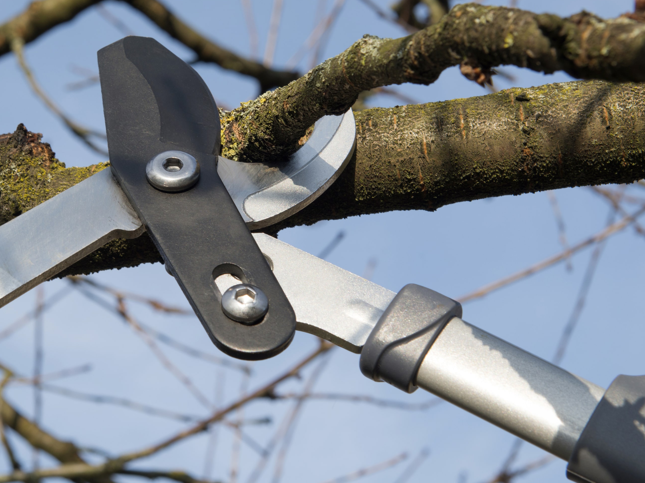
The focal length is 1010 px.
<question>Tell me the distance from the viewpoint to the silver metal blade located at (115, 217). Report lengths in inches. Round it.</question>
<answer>That's 19 in.</answer>
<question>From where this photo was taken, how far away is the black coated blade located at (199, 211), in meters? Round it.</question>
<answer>Estimated at 0.49 m.</answer>
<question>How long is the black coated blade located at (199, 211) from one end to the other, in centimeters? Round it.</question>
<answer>It measures roughly 17 cm.</answer>
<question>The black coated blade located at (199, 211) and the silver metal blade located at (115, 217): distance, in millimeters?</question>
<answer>About 41 mm, straight-line.</answer>
